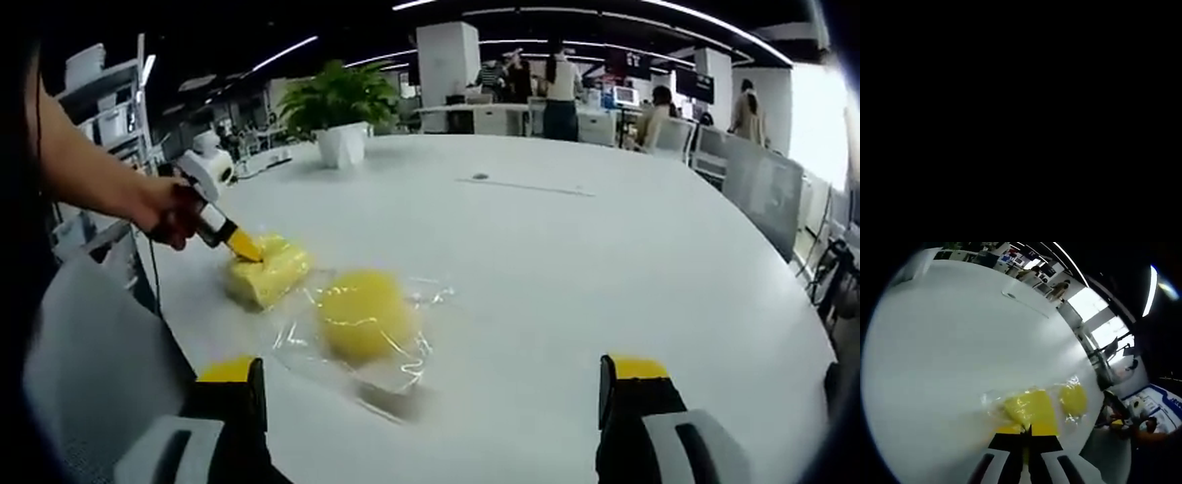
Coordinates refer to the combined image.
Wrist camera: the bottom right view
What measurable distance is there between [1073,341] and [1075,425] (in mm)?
537

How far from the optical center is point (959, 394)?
0.113 metres

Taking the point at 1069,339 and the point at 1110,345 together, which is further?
the point at 1110,345

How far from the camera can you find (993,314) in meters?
0.223

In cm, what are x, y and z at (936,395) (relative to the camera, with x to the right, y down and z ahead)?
(-10.8, 2.8, 9.1)

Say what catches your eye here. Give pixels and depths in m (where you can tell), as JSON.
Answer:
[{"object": "white table", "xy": [961, 333], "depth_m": 0.147}, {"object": "rounder yellow block", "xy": [1072, 399], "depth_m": 0.224}, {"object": "yellow squarish block", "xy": [1028, 407]}]

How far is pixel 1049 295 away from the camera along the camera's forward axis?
259.6 cm

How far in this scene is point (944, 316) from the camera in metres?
0.132

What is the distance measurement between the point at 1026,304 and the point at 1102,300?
4738 mm

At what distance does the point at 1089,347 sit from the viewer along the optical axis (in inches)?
71.99

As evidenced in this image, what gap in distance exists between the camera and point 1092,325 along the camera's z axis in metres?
3.383

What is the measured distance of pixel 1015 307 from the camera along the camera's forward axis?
1.041 feet

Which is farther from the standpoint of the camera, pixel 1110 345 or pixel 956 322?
pixel 1110 345

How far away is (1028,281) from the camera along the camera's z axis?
1.680 m

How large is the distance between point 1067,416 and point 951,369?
0.845 feet

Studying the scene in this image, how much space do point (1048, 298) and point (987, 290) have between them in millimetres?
3189

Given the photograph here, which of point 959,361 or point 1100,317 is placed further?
point 1100,317

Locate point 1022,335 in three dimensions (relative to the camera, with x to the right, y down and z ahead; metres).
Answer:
(-0.009, -0.093, 0.261)
